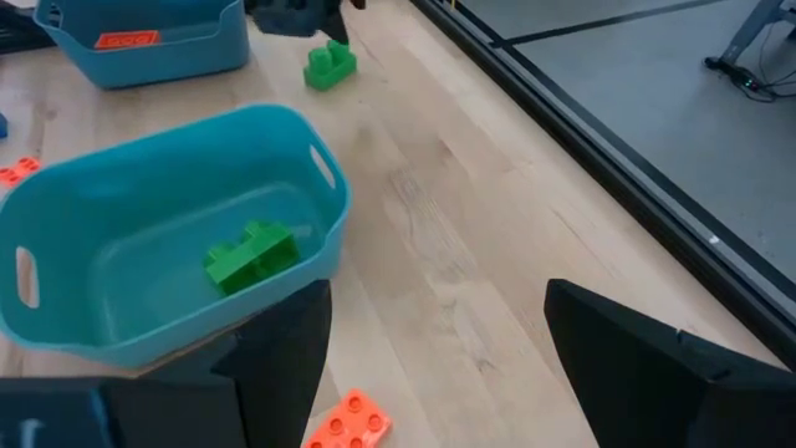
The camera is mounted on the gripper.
the on-screen vertical direction for getting the small orange studded plastic brick at 357,423 to the green block at 332,60 is up
Pushing the green block at 332,60 to the small orange studded plastic brick at 357,423 moves it, in depth from the camera, closer
